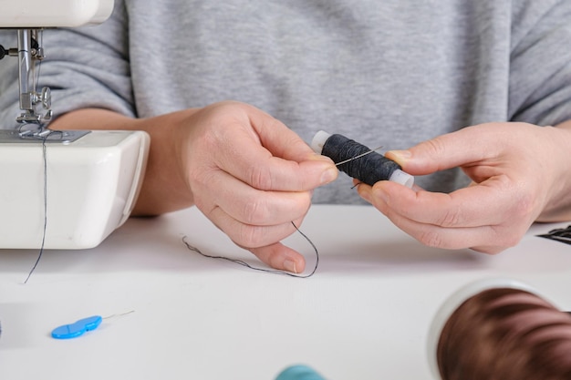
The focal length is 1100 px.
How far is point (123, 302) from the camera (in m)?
0.608
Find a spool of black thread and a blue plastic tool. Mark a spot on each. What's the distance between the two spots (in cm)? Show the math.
Spool of black thread: at (361, 159), depth ≈ 65.7 cm
Blue plastic tool: at (77, 328), depth ≈ 56.6 cm
Difference in the image plane ≈ 17.7 cm
Depth difference = 65.7 - 56.6 = 9.1 cm
Straight-line distance = √(difference in the image plane² + depth difference²) = √(17.7² + 9.1²) = 19.9 cm
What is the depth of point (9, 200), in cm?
64.7
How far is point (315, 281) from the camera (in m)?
0.643
